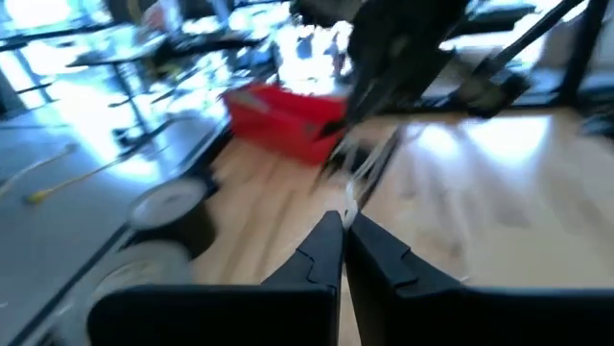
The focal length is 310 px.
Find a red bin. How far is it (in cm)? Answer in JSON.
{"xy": [280, 118], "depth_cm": 56.8}
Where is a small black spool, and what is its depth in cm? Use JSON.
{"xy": [169, 214], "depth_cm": 41.2}
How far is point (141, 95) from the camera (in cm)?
326.2
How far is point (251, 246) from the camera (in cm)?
43.9
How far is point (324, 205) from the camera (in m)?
0.493
